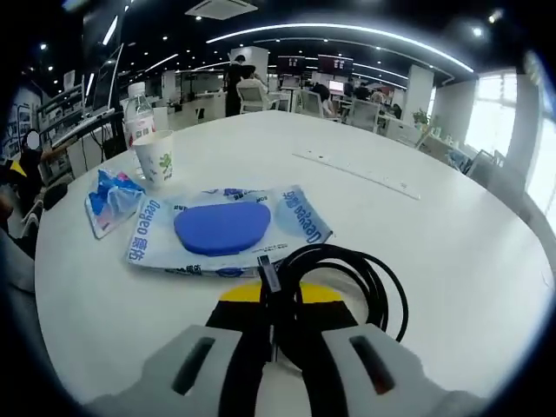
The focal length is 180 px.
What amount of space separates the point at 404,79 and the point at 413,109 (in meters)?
0.95

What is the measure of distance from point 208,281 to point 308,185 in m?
0.20

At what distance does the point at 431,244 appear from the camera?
7.52 inches

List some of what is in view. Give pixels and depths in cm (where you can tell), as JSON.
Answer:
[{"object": "long white strip", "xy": [356, 172], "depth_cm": 34.7}, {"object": "paper cup", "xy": [156, 156], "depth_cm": 21.4}, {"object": "plastic bottle", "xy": [140, 109], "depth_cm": 20.7}, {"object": "white round table", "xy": [452, 261]}, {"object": "coiled black cable", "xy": [369, 269]}, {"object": "crumpled blue packet", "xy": [111, 200]}]

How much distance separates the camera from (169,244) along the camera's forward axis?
160 millimetres

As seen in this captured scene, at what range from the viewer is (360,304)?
5.19 inches

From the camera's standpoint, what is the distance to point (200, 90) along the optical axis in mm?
4591

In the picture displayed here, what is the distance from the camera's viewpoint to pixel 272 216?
0.20 metres

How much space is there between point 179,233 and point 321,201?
185mm

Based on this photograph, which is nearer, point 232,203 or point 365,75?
point 232,203

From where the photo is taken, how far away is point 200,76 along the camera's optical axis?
438.9 cm

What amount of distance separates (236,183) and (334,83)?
310.1cm

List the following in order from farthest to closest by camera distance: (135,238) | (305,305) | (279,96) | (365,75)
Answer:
(365,75), (279,96), (135,238), (305,305)

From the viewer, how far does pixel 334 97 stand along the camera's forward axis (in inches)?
102.43

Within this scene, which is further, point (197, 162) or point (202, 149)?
point (202, 149)

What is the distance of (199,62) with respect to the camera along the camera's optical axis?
413.2 centimetres

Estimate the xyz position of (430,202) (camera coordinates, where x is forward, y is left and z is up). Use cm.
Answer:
(28.6, -30.8, 0.5)

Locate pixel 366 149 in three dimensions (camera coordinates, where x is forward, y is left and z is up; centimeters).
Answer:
(49.7, -25.8, 16.8)
